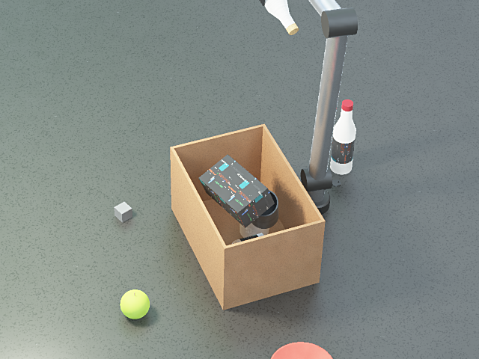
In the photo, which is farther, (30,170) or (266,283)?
(30,170)

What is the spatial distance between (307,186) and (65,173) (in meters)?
0.677

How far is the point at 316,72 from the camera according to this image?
3807mm

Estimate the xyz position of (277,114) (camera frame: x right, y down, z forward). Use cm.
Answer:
(10.9, -18.9, 366.2)

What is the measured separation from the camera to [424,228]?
3338mm

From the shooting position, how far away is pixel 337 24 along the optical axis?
2.869 m

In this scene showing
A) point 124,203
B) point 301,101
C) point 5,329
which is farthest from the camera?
point 301,101

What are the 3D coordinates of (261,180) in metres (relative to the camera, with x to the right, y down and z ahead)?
(0.060, 0.003, 3.411)

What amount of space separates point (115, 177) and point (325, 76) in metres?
0.739

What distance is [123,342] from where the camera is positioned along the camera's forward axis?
3.038 meters

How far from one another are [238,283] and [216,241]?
12.9 centimetres

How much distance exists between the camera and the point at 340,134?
3.388 meters

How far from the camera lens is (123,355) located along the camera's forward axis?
3.008 m

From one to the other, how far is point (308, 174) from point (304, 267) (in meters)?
0.283

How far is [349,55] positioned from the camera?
3.869 meters

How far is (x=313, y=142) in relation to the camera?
3198 mm

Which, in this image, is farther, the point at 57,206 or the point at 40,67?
the point at 40,67
